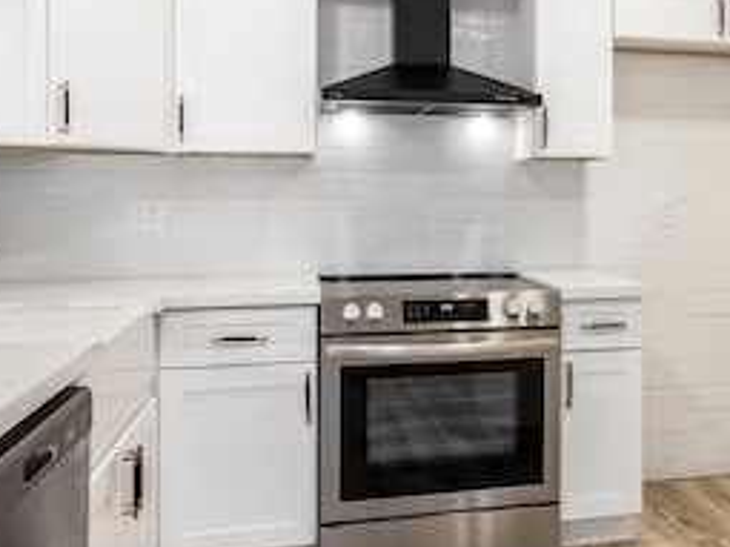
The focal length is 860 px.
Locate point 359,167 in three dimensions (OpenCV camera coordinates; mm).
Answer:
(-8, -424, 3438)

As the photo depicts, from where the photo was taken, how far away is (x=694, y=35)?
314cm

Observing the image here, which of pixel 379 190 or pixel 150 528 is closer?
pixel 150 528

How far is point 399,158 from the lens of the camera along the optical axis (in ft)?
11.3

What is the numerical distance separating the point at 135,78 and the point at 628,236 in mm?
2018

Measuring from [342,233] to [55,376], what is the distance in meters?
1.81

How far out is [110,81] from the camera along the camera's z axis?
289cm

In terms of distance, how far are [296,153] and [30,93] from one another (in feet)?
2.77

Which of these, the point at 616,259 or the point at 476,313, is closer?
the point at 476,313

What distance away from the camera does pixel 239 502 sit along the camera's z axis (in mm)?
2921

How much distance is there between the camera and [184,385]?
2.86 m

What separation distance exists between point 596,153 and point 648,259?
698 millimetres

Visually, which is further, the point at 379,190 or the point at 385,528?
the point at 379,190

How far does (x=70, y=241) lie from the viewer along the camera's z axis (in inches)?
132

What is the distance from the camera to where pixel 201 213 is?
3417mm

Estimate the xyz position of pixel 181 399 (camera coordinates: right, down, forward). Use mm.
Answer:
(-531, 373, 2864)

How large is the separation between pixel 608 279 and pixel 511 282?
368 millimetres

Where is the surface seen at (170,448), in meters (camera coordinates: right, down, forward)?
(-0.56, 0.52, 2.88)

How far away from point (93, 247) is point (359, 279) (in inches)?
37.3

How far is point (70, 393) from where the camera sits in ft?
6.03

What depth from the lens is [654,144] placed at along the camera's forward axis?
3.53m
